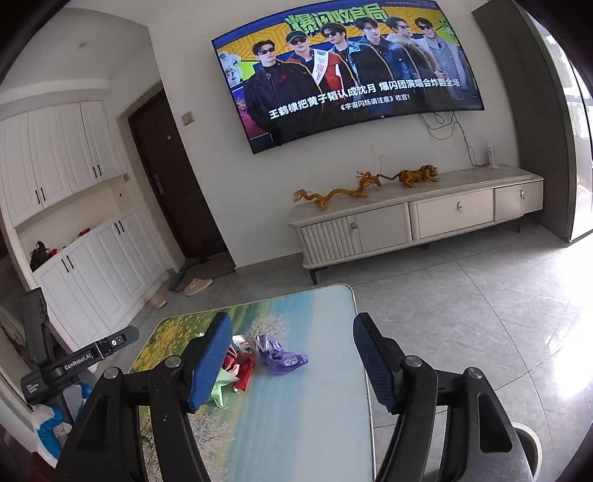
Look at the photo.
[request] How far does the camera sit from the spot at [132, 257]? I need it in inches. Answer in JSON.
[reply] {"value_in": 74.5}
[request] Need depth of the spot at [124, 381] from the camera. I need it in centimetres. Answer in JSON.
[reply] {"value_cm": 6.3}
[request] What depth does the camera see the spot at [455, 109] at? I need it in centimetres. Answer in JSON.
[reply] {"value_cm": 88.4}
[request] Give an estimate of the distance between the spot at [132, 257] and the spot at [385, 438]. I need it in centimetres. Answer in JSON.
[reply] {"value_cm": 242.0}
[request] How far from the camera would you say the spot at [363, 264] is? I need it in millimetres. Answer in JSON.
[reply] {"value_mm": 1368}
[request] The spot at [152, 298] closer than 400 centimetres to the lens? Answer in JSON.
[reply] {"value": true}
